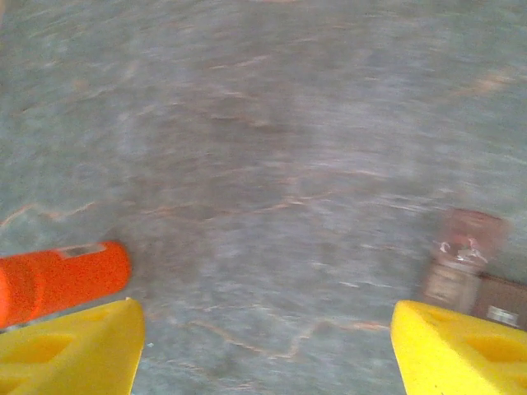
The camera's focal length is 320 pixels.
Query: Which is nearer the fingertip pads, the bottle or the strip?
Result: closer: the strip
